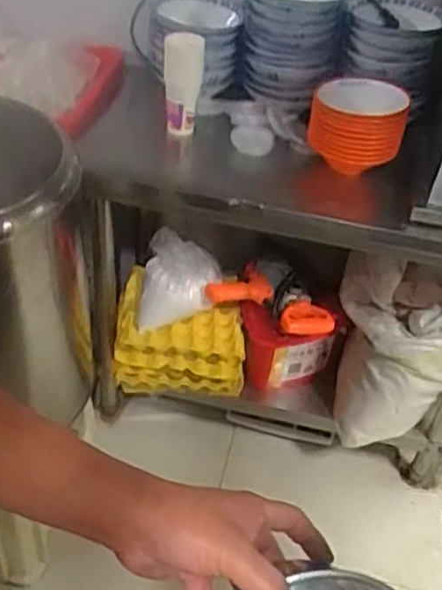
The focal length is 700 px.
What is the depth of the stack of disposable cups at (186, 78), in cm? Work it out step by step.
Endpoints: (185, 32), (182, 137)
True span ≈ 19.7 cm
Apparent span = √((185 - 182)² + (137 - 32)²) = 105 px
Depth = focal length × true span / apparent span = 700 × 19.7 / 105 = 131.3 cm
